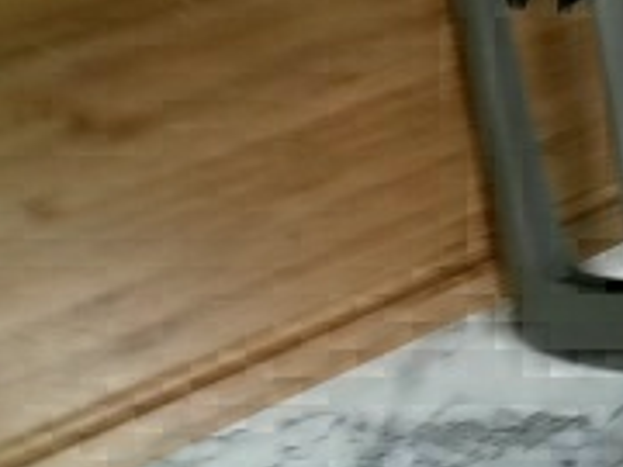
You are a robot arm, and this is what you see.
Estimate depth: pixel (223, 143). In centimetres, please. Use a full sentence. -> In this image, the depth of pixel (223, 143) is roughly 35.9 cm.
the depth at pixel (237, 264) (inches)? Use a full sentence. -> From the lens, pixel (237, 264) is about 14.0 in away.
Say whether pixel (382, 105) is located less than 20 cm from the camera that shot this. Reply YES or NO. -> NO.
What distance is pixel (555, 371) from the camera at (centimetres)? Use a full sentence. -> In camera coordinates, pixel (555, 371) has a depth of 40.1 cm.
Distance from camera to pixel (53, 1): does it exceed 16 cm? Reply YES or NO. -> YES.
